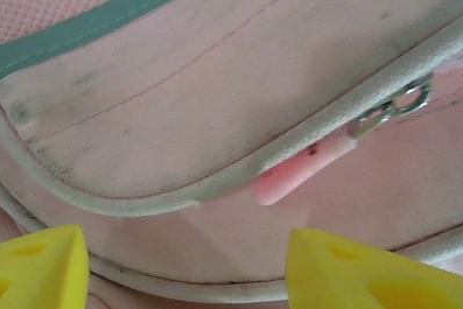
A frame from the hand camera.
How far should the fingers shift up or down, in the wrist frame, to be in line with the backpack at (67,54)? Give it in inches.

Up by 1.1 in.

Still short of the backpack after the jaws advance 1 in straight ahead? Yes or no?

Yes.

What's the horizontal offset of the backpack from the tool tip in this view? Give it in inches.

Left by 1.2 in.

